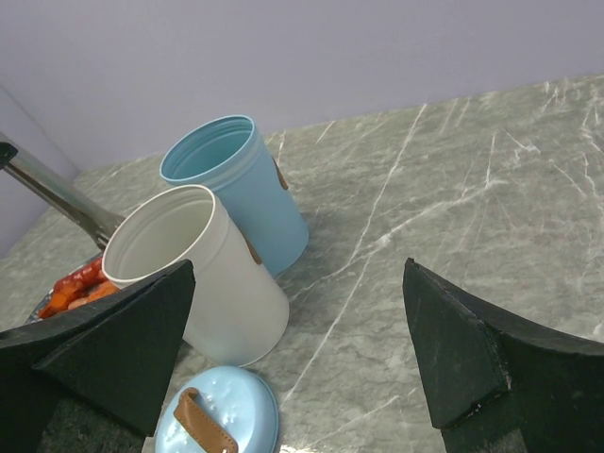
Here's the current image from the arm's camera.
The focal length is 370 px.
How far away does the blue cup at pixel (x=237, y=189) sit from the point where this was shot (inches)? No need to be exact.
About 14 inches.

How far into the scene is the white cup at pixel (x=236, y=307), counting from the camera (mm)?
About 318 millimetres.

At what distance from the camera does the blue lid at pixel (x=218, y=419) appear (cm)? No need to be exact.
About 31 centimetres.

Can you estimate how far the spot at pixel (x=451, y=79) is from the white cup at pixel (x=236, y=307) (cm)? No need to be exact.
About 45 centimetres.

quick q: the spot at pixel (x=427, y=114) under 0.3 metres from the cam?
No.

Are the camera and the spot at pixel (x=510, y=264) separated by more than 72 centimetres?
No.

